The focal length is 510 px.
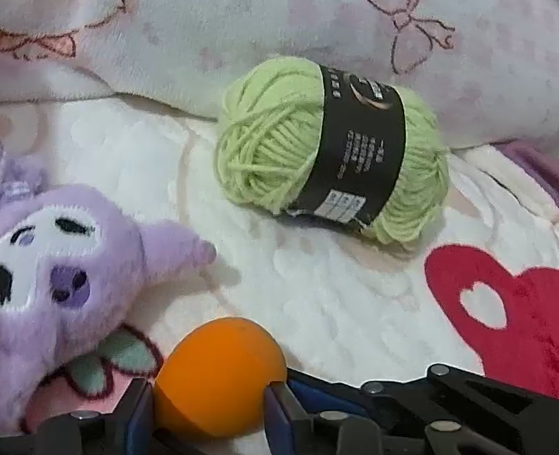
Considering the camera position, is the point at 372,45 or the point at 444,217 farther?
the point at 444,217

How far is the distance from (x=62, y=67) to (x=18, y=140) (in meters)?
0.046

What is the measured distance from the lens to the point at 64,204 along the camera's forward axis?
0.566ft

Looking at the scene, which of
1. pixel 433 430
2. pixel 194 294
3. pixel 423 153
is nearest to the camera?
pixel 433 430

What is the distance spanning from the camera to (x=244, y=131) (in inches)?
8.87

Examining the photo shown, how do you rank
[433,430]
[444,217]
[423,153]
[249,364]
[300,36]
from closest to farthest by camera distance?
[433,430], [249,364], [423,153], [300,36], [444,217]

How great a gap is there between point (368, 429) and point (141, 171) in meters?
0.180

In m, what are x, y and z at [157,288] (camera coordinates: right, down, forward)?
(-0.050, 0.025, 0.205)

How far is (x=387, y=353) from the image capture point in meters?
0.233

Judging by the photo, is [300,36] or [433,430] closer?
[433,430]

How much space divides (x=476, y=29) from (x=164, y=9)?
0.199 metres

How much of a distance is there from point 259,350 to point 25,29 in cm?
19.3

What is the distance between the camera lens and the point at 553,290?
0.314 m

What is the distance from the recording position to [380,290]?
0.839 feet

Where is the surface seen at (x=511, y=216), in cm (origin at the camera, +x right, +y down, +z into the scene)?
(17.2, -1.1, 35.2)

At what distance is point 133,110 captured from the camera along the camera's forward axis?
262mm

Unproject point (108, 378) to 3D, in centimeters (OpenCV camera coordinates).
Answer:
(-6.2, 5.5, 17.4)

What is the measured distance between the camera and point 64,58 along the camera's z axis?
23.6cm

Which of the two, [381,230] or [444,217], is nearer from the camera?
[381,230]

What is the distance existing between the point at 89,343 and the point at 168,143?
0.415 feet

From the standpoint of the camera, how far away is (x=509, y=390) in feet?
0.530

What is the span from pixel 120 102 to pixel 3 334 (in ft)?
0.520

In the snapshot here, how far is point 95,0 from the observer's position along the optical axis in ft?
0.724
